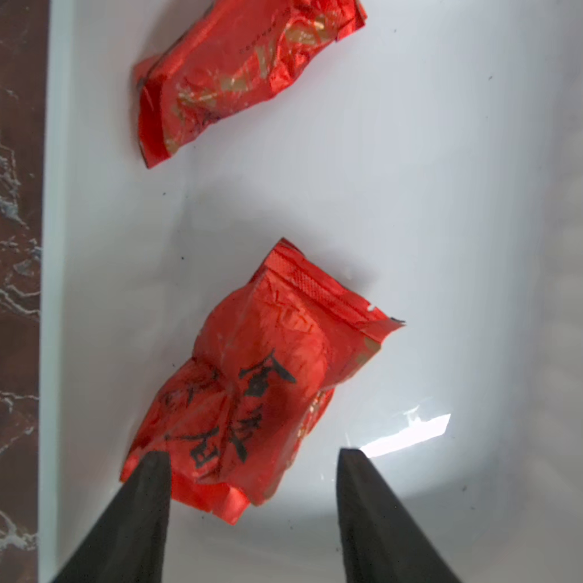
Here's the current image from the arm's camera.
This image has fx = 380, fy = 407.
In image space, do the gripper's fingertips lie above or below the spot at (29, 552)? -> Above
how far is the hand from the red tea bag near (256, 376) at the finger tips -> ~2.3 cm
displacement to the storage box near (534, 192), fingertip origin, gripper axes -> Right 10.2 cm, up 4.2 cm, forward 7.0 cm
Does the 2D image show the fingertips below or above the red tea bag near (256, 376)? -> Below
